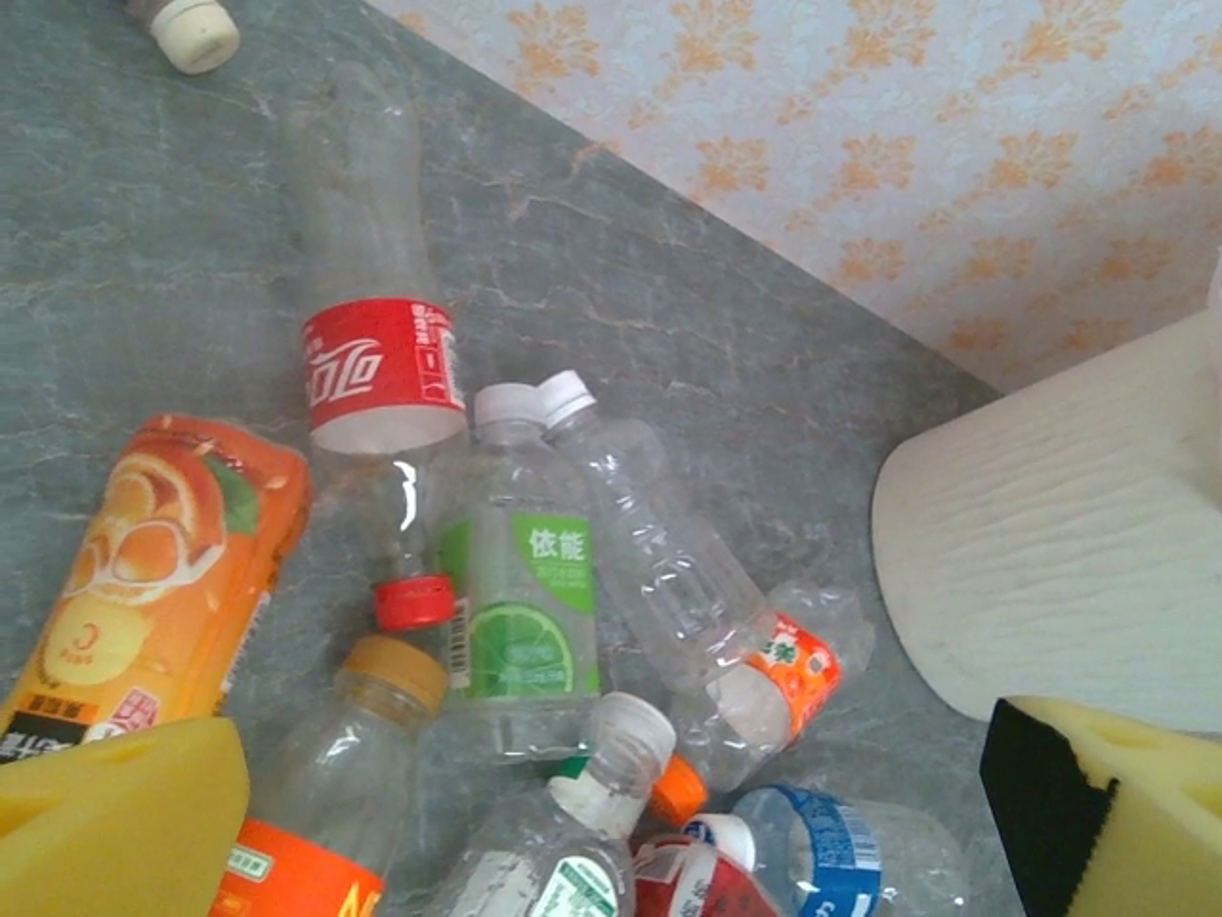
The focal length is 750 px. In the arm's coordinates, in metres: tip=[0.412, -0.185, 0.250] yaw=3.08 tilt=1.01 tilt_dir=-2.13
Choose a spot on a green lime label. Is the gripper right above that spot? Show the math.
Green lime label: pixel (520, 612)
Where the gripper would land: (223, 755)
Gap right in the picture ~ 0.087 m
Gap up in the picture ~ 0.052 m
Picture right, in the arm's axes = (cos(yaw), sin(yaw)) = (cos(3.08), sin(3.08)) = (-0.998, 0.062)
Picture up, in the arm's axes = (-sin(yaw), cos(yaw)) = (-0.062, -0.998)
Move = gap right * picture right + gap up * picture up = 0.087 * (-0.998, 0.062) + 0.052 * (-0.062, -0.998) = (-0.090, -0.047) m
Target = tip + move = (0.412, -0.185) + (-0.090, -0.047) = (0.322, -0.232) m
Distance to move = sqrt((-0.090)**2 + (-0.047)**2) = 0.102 m
Lined up (within 0.02 m)? 0.102 >= 0.02, so no
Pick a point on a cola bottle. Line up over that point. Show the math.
Cola bottle: pixel (373, 289)
Where the gripper would land: (223, 755)
Gap right in the picture ~ 0.014 m
Gap up in the picture ~ 0.170 m
Picture right, in the arm's axes = (cos(yaw), sin(yaw)) = (cos(3.08), sin(3.08)) = (-0.998, 0.062)
Picture up, in the arm's axes = (-sin(yaw), cos(yaw)) = (-0.062, -0.998)
Move = gap right * picture right + gap up * picture up = 0.014 * (-0.998, 0.062) + 0.170 * (-0.062, -0.998) = (-0.025, -0.169) m
Target = tip + move = (0.412, -0.185) + (-0.025, -0.169) = (0.387, -0.354) m
Distance to move = sqrt((-0.025)**2 + (-0.169)**2) = 0.171 m
Lined up already (within 0.02 m)? 0.171 >= 0.02, so no
